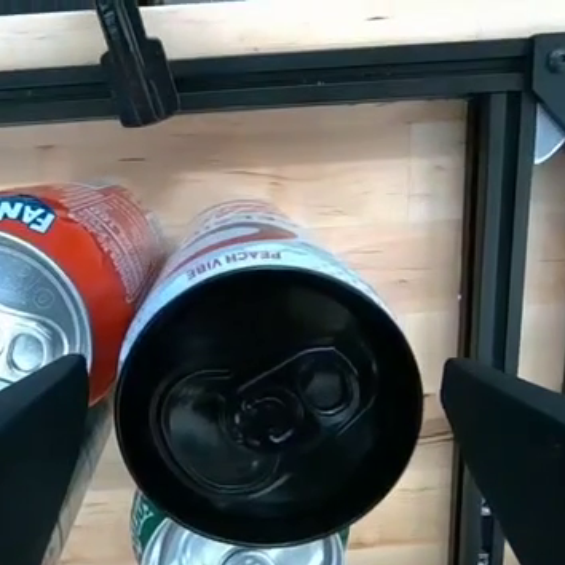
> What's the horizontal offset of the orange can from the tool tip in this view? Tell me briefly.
My estimate is 6.0 cm to the left.
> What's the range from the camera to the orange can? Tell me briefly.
About 11.8 cm from the camera.
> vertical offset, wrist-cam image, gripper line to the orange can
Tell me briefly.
The orange can is 1.6 cm up.
